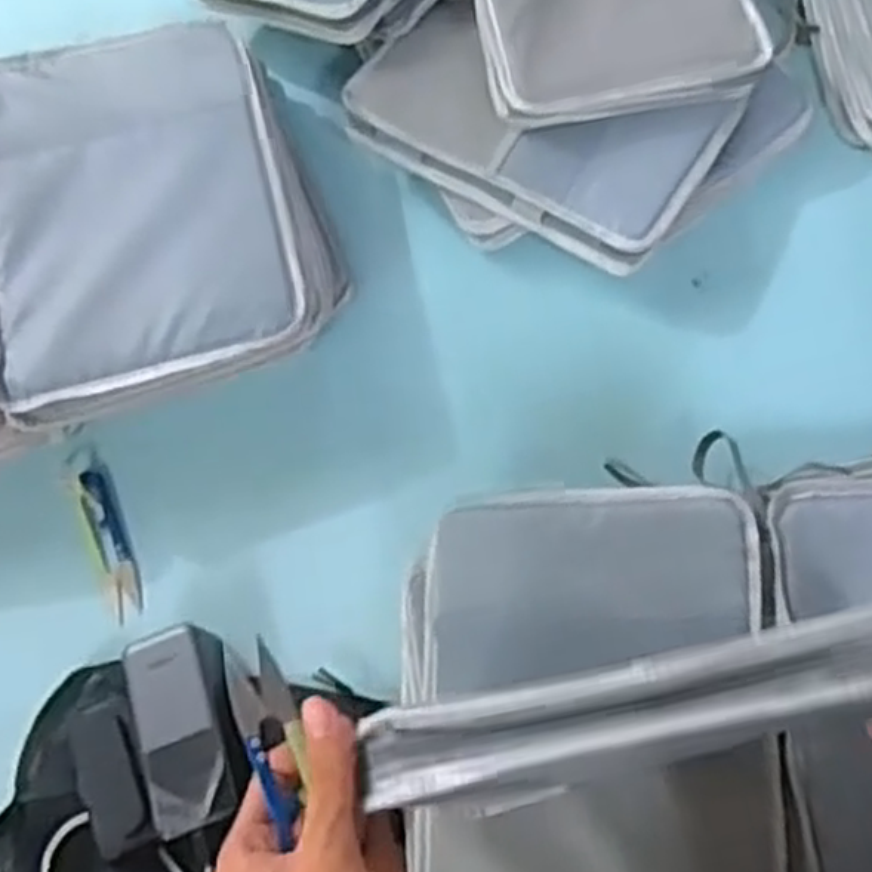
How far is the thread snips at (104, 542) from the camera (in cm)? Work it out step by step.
Opposite edges: (86, 465), (135, 619)
Physical size ≈ 12.3 cm
Apparent size = sqrt((135 - 86)^2 + (619 - 465)^2) = 162 px
Focal length ≈ 1050 px
Distance = focal length * physical size / apparent size = 1050 * 12.3 / 162 = 79.7 cm
